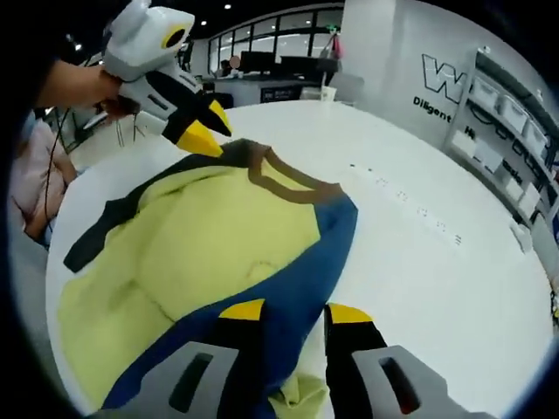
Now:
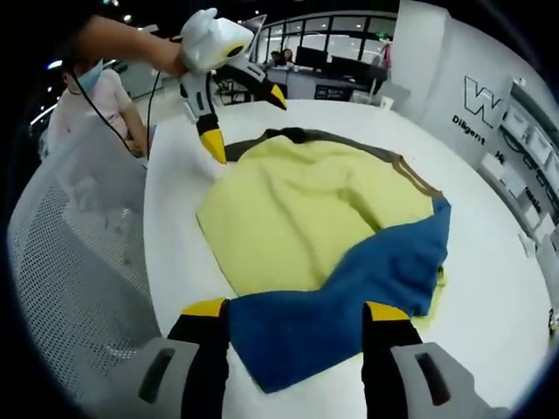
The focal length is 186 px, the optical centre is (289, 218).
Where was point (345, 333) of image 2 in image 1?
out of view
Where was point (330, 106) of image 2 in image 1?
[246, 112]
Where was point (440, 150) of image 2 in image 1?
[400, 139]
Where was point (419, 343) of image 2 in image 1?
on the gripper
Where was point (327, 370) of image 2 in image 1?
out of view
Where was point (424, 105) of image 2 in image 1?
[381, 91]
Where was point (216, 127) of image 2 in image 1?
moved
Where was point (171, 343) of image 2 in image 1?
on the gripper
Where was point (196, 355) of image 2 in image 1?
on the gripper
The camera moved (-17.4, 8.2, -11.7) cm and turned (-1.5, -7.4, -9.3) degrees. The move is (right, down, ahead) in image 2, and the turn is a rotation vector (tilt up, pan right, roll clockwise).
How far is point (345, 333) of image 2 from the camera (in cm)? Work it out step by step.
Same point in image 1: out of view, so can't triangulate
Depth: about 13.2 cm
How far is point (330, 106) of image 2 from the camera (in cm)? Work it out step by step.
Same point in image 1: (246, 112)
Lens distortion: too large to triangulate
Depth: about 61.4 cm
